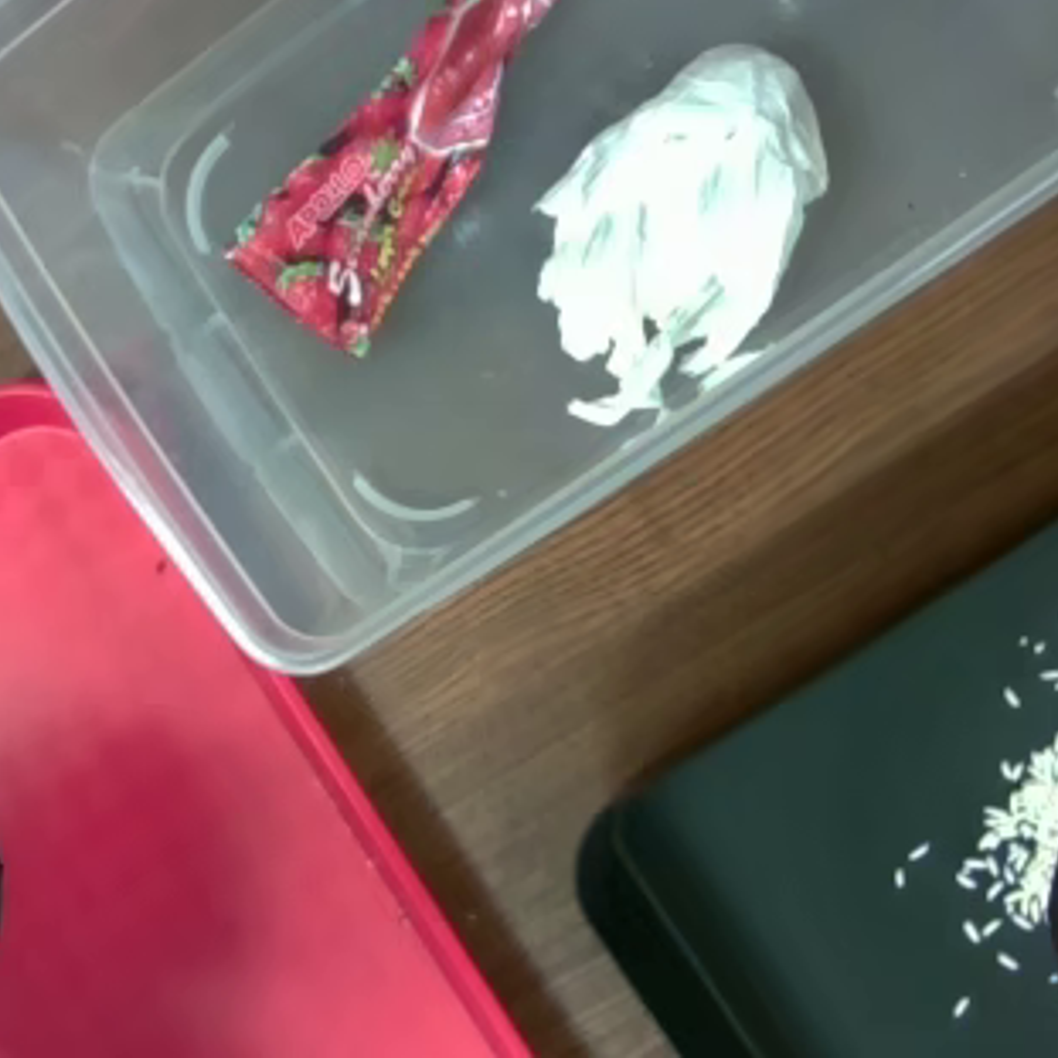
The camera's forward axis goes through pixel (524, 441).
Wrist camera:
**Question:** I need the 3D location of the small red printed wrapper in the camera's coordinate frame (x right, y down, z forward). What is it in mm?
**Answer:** [-59, -63, 345]

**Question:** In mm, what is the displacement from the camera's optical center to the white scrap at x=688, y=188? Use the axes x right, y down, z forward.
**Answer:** [47, -72, 316]

